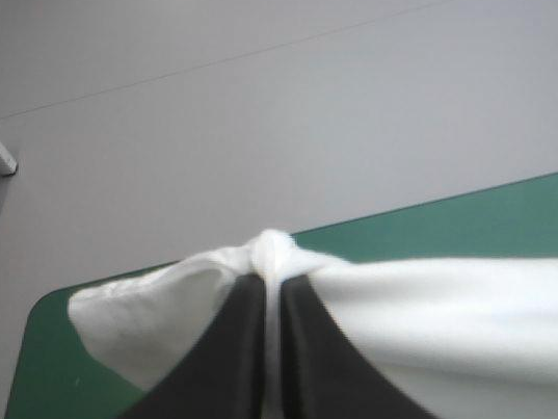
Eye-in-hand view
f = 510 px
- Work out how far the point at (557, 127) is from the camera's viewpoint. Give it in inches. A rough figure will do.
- 62 in
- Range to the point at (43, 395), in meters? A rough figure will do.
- 0.56 m
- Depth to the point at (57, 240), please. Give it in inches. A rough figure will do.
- 70 in
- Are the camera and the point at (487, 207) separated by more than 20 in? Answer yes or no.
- yes
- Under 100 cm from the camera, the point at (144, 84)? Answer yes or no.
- no
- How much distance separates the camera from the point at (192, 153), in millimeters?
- 1868 mm
